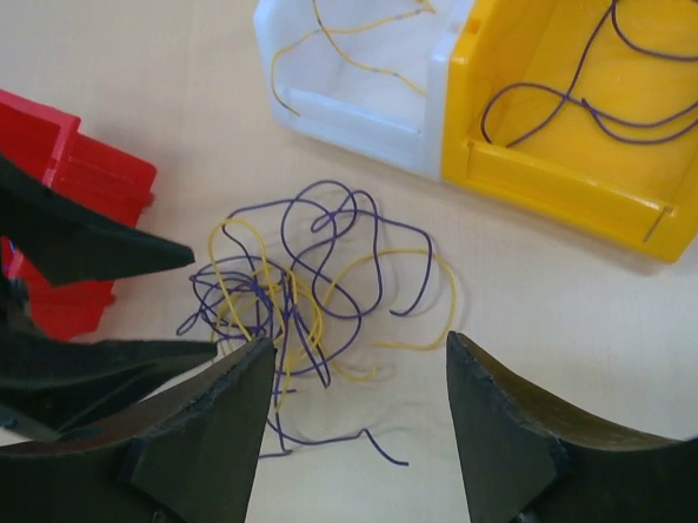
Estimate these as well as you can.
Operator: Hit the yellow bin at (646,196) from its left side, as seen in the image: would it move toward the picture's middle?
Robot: no
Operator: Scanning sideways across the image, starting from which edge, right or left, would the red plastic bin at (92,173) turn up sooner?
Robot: left
